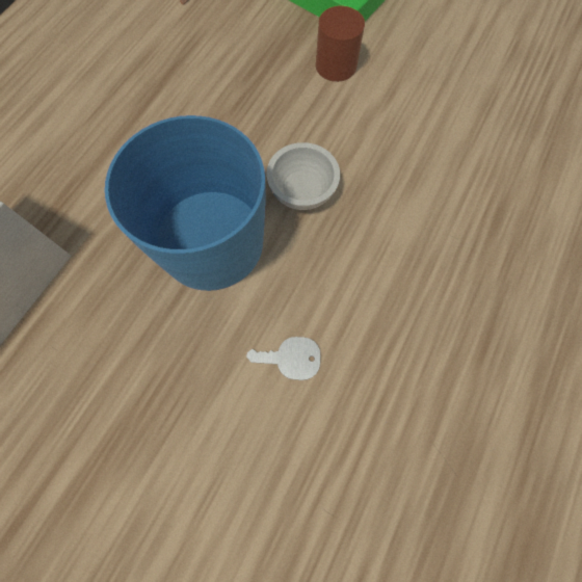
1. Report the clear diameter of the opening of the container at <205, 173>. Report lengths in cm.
8.1
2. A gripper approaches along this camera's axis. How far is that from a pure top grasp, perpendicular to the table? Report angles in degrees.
18
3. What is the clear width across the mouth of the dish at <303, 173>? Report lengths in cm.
4.3
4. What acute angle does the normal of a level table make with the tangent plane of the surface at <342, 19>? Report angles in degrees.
90
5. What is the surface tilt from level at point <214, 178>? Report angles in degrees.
85
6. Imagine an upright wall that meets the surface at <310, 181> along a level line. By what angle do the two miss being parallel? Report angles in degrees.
90
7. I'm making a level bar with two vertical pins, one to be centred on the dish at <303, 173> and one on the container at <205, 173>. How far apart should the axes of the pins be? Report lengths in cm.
7.8
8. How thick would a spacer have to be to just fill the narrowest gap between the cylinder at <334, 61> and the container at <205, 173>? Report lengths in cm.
13.1
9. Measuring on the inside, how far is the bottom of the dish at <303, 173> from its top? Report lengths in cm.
1.8
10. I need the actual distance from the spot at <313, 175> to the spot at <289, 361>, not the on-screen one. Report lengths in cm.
14.0
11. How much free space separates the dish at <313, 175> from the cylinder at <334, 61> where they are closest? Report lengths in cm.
8.0
